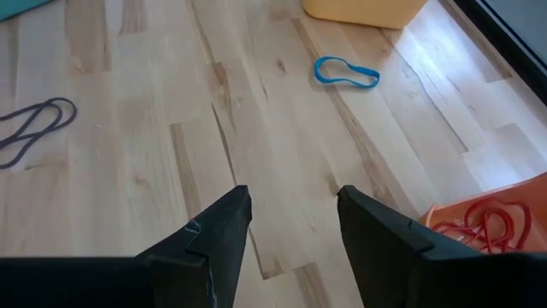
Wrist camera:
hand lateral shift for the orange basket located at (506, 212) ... 7.4 in to the right.
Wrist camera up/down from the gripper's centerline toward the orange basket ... Down.
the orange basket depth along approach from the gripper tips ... 4.1 in.
